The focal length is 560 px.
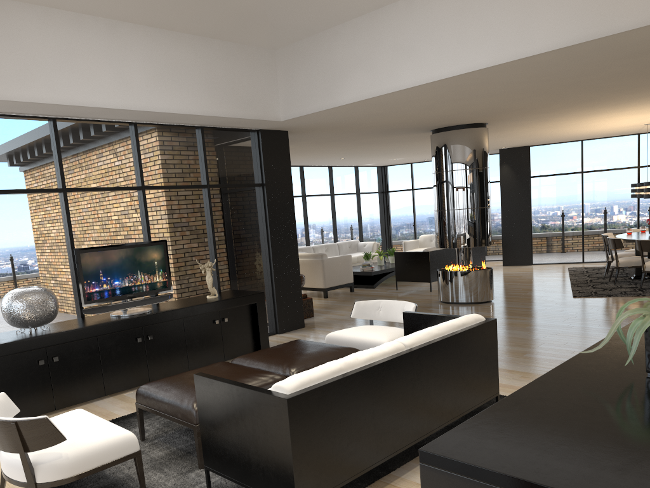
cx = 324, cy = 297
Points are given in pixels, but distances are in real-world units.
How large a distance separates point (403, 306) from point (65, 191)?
141 inches

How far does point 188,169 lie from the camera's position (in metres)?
6.69

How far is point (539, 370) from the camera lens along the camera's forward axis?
519 cm

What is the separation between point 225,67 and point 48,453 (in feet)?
15.3

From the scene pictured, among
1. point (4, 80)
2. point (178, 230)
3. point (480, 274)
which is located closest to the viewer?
point (4, 80)

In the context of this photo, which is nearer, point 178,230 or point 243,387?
point 243,387

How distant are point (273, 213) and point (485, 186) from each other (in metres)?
3.34

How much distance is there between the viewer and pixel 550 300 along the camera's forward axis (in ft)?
28.1

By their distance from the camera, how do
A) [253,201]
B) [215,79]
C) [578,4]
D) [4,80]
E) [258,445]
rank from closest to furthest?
1. [258,445]
2. [578,4]
3. [4,80]
4. [215,79]
5. [253,201]

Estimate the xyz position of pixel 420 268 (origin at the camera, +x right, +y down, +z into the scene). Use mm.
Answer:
(1779, -545, 10437)

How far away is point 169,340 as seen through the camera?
5832mm

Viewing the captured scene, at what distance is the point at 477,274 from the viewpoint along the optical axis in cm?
869

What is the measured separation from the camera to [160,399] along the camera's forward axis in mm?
3892

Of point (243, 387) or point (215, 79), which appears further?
point (215, 79)

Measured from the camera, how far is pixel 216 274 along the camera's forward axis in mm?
6989

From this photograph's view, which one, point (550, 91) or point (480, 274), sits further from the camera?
point (480, 274)

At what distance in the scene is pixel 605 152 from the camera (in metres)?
12.3

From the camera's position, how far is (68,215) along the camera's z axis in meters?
5.67

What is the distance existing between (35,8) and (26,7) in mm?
68

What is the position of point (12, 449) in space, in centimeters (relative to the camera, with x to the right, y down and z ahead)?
(-167, 81, 298)

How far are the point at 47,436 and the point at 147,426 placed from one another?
5.24 feet

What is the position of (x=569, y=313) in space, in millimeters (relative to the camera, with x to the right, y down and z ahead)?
(3290, 213, 7554)

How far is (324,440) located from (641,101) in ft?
23.5
